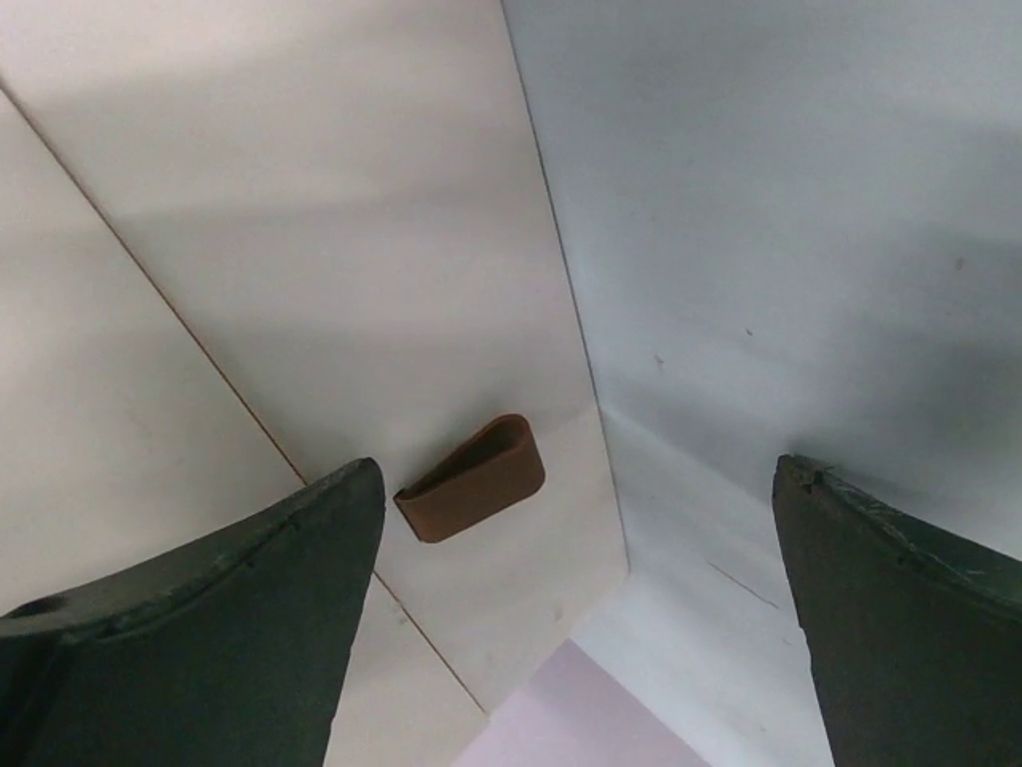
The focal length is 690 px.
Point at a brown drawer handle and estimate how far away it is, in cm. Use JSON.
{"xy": [470, 478], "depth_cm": 15.9}
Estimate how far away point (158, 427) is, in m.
0.110
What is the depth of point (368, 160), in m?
0.119
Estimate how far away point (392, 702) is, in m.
0.179
